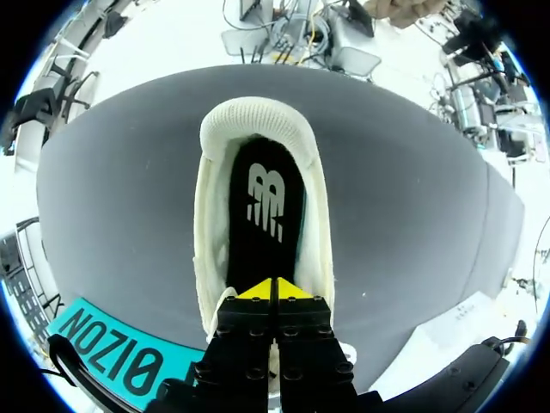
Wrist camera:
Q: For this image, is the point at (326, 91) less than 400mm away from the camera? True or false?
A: true
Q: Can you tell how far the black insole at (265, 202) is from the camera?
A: 136mm
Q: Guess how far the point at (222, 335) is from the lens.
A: 62mm
